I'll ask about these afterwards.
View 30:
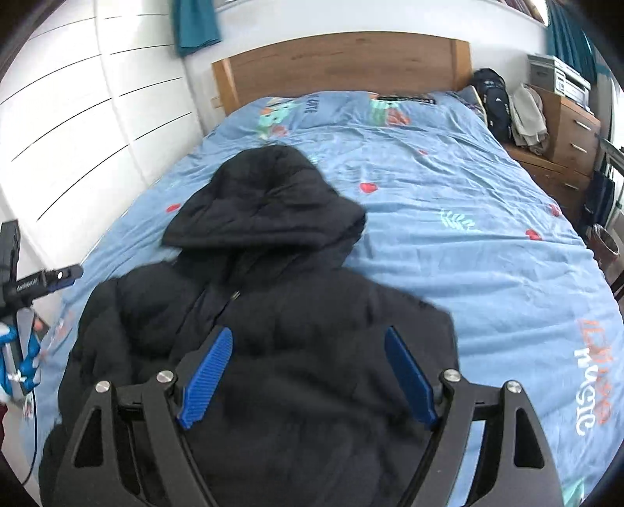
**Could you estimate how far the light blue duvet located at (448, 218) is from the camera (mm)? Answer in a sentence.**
The light blue duvet located at (448, 218) sits 362 millimeters from the camera.

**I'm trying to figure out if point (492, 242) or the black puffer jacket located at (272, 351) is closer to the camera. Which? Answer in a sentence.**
Between point (492, 242) and the black puffer jacket located at (272, 351), the one that comes first in depth is the black puffer jacket located at (272, 351).

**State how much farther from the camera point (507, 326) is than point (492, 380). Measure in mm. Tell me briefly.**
The extra depth of point (507, 326) over point (492, 380) is 36 millimeters.

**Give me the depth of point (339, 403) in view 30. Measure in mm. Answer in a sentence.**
Point (339, 403) in view 30 has a depth from the camera of 143 millimeters.

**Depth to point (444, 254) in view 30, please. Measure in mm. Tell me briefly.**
Point (444, 254) in view 30 sits 314 millimeters from the camera.

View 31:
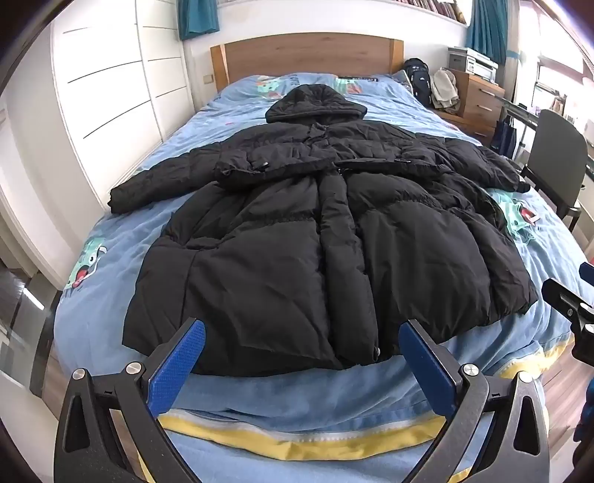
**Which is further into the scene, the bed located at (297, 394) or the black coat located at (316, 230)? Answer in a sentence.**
Between the bed located at (297, 394) and the black coat located at (316, 230), the one lying at greater depth is the black coat.

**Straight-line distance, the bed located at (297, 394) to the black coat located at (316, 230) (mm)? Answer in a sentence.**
Measured point to point, the bed located at (297, 394) and the black coat located at (316, 230) are 181 millimeters apart.

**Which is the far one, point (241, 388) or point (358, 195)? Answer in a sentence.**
Of the pair point (241, 388) and point (358, 195), the one farther out is point (358, 195).

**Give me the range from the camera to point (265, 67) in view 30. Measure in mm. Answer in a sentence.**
The camera sees point (265, 67) in view 30 at a depth of 1033 millimeters.

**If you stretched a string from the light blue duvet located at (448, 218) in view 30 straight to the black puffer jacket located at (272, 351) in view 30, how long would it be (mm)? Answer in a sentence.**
The Euclidean distance from the light blue duvet located at (448, 218) in view 30 to the black puffer jacket located at (272, 351) in view 30 measures 351 millimeters.

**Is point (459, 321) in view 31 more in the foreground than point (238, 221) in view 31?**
yes

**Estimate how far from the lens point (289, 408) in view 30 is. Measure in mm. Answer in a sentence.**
The estimated depth of point (289, 408) in view 30 from the camera is 144 millimeters.

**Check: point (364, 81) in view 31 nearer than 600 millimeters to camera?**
no

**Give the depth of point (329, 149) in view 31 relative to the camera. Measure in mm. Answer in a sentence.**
The distance from the camera to point (329, 149) in view 31 is 426 millimeters.

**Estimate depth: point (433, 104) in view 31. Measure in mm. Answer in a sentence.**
Measured from the camera, point (433, 104) in view 31 is 1319 millimeters away.

